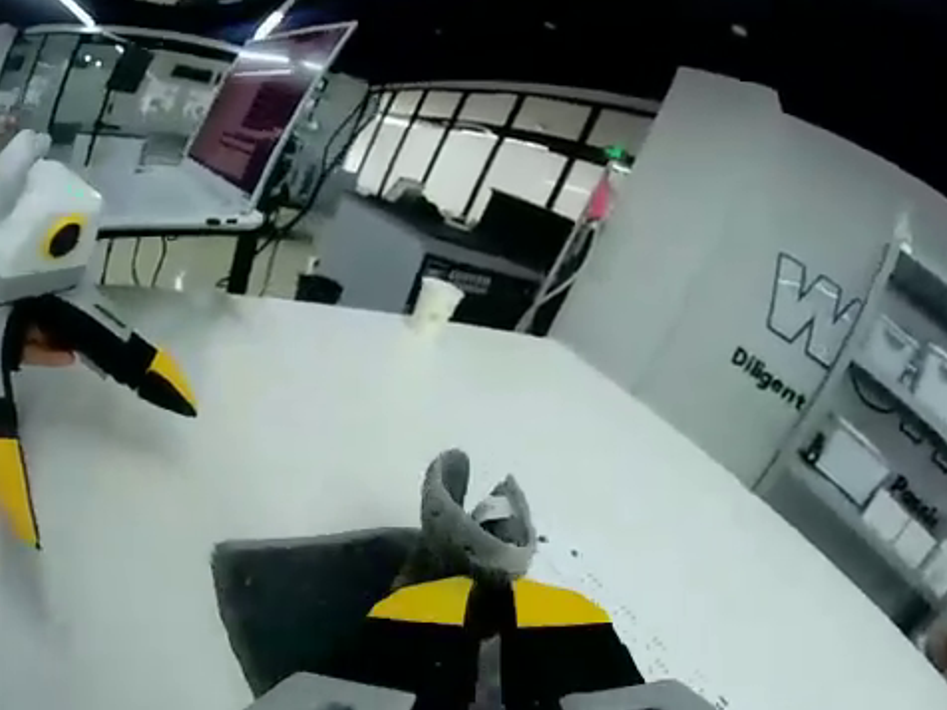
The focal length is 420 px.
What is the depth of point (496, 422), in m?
0.523
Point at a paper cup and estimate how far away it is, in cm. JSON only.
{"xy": [438, 297], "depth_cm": 66.2}
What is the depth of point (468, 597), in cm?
9.3
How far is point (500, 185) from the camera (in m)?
4.001
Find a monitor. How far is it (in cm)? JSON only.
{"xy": [247, 124], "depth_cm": 39.6}
